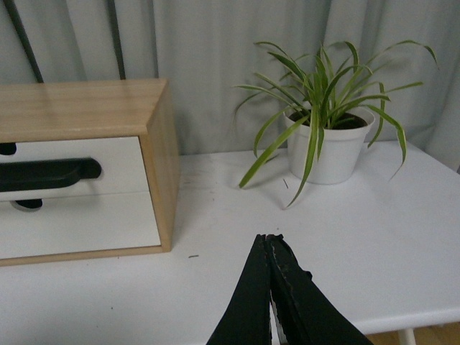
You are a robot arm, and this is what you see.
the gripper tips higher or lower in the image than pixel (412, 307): higher
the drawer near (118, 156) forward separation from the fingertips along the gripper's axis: 0.242 m
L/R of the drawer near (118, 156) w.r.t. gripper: left
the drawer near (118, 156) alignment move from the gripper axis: left: 0.147 m / down: 0.086 m
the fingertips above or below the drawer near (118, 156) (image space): below
